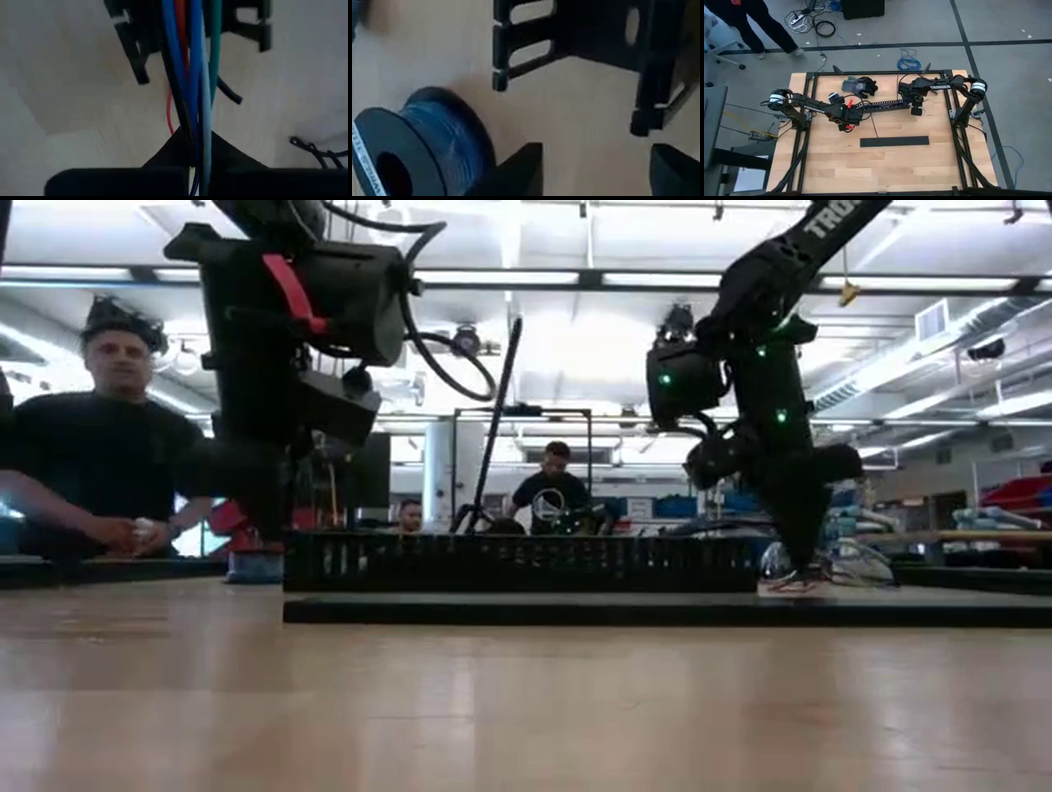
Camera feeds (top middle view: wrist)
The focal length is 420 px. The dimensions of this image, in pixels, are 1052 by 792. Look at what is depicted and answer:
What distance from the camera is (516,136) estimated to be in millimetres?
195

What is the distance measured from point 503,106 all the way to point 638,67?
7.1 cm

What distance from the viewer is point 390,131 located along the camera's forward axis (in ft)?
0.633

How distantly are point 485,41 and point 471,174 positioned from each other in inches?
2.45

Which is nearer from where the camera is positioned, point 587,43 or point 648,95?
point 648,95

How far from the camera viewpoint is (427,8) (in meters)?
0.204

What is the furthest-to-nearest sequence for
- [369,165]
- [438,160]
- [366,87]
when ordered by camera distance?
1. [366,87]
2. [369,165]
3. [438,160]

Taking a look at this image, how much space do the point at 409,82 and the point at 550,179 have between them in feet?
0.308

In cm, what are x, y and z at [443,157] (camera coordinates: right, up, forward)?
(-3.5, -2.6, 18.6)

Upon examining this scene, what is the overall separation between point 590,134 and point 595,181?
0.021 meters

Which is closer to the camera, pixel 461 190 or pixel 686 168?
pixel 686 168

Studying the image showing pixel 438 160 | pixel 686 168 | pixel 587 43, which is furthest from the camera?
pixel 438 160

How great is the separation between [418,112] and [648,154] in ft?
0.358

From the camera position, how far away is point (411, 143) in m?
0.186

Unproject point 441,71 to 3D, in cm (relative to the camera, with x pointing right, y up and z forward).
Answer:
(-4.2, 1.3, 21.2)

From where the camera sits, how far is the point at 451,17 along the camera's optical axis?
0.644ft

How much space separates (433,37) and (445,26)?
12 mm

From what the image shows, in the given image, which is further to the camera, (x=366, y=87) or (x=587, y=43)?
(x=366, y=87)

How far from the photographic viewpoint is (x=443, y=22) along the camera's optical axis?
0.657 ft

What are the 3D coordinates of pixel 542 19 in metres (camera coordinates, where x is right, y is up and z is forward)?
(0.006, 0.027, 0.145)

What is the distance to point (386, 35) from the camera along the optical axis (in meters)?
0.230

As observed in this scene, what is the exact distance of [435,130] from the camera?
193 mm

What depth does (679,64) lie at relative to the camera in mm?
117
